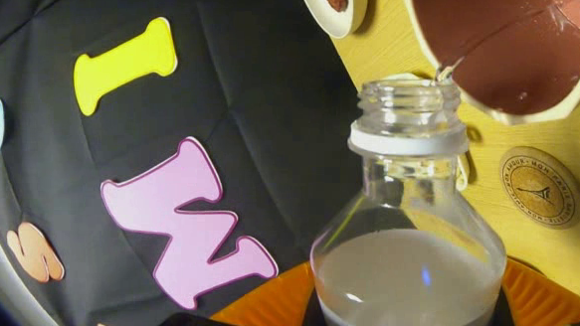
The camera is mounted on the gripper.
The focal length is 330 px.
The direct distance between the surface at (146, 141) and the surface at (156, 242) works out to 9.7 inches.
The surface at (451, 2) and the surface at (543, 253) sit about 13.4 inches from each other.
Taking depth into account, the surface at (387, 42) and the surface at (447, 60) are 11.2 inches apart.
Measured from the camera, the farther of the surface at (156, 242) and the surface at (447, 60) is the surface at (156, 242).
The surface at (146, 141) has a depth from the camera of 26.8 inches.
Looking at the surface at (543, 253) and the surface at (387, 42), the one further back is the surface at (387, 42).
